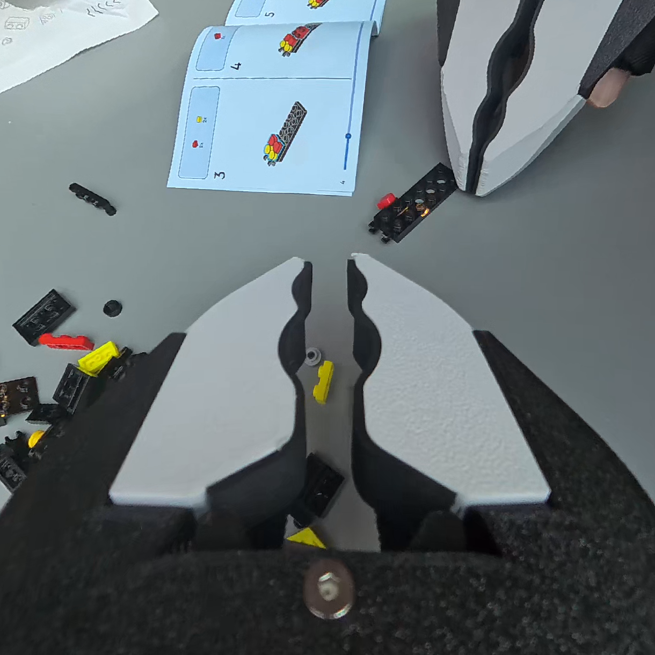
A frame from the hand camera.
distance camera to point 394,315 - 99 mm
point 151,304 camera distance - 207 mm
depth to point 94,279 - 215 mm
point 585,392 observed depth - 170 mm
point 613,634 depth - 49 mm
